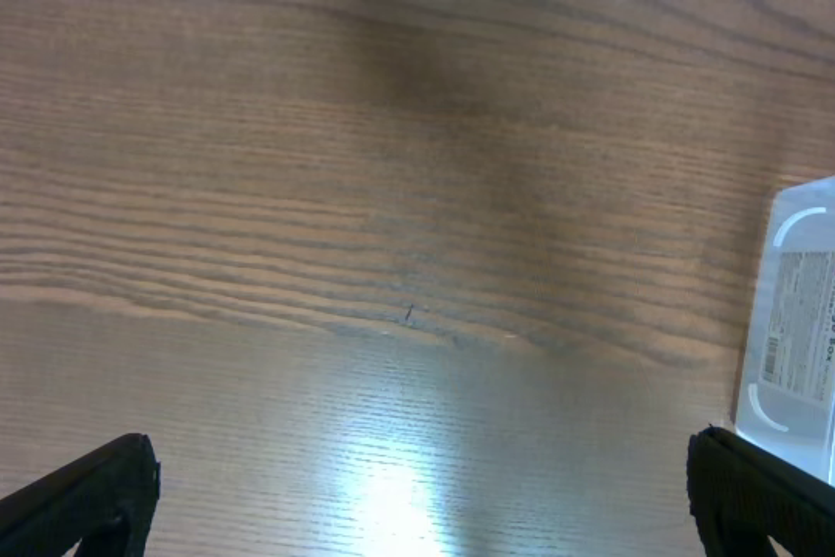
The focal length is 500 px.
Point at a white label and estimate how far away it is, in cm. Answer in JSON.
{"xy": [812, 296], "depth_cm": 25.3}
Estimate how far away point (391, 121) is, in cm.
31.2
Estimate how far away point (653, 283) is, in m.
0.321
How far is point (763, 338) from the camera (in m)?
0.301
